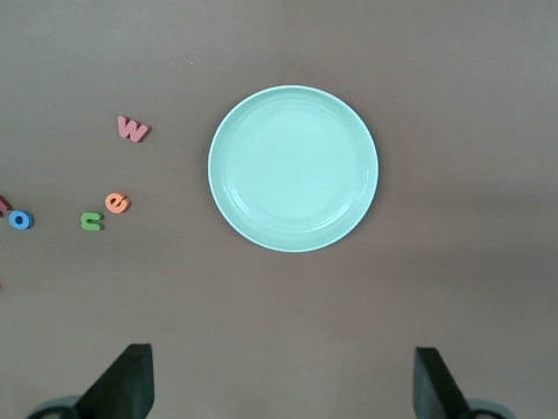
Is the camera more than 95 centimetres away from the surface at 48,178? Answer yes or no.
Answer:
no
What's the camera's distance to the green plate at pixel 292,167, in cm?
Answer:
approximately 54 centimetres
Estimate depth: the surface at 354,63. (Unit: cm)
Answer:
approximately 50 centimetres
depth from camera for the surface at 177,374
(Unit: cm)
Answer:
approximately 64 centimetres
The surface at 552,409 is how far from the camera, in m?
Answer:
approximately 0.60 metres
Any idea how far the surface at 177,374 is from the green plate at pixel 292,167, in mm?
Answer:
approximately 339 millimetres
